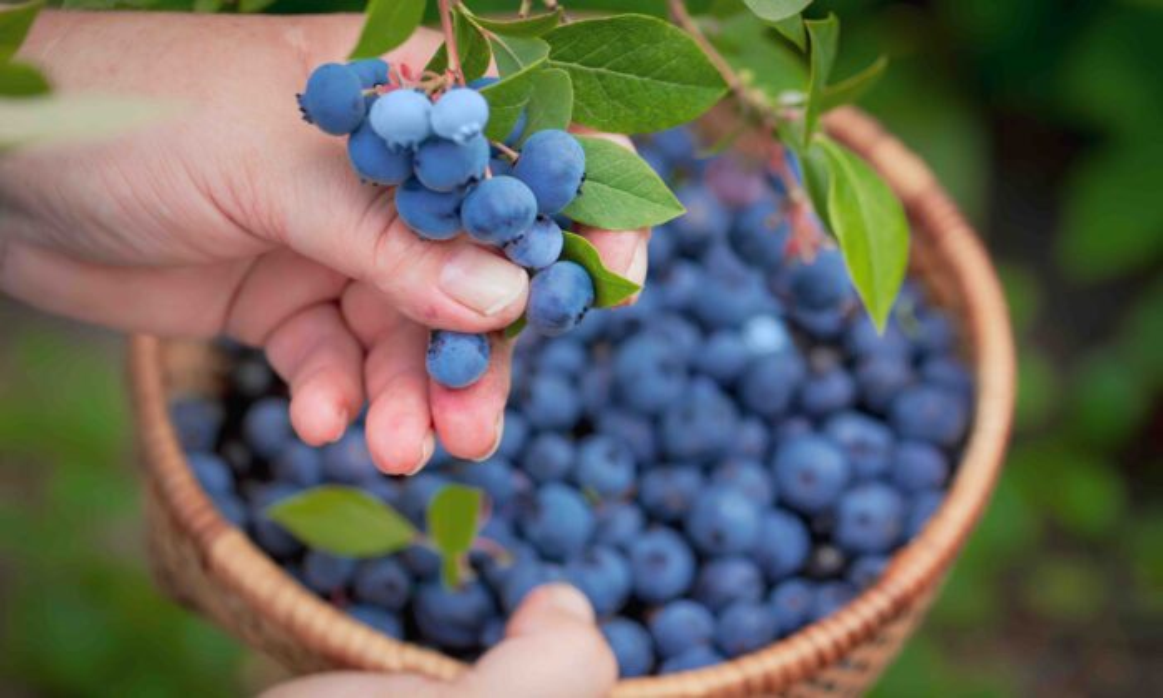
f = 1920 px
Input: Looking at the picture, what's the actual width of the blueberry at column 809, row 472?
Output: 1.8 centimeters
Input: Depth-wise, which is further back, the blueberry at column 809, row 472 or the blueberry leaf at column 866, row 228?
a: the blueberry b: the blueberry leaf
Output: a: the blueberry
